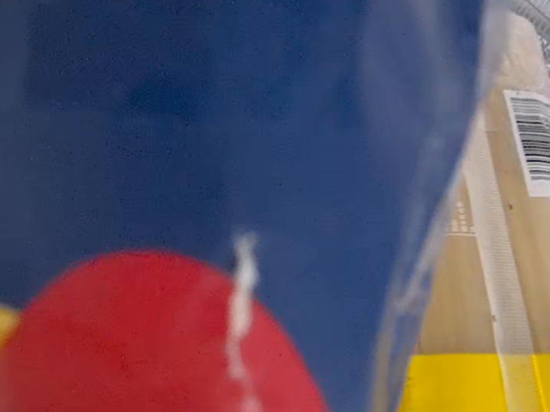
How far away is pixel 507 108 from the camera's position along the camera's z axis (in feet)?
0.625

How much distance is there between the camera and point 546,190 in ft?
0.584

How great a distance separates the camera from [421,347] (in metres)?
0.148

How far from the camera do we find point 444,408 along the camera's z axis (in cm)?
14.1

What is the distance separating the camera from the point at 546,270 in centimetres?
16.6

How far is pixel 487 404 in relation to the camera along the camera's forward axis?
0.470 ft

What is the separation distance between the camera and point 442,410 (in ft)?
0.462

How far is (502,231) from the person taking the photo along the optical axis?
16.8 cm
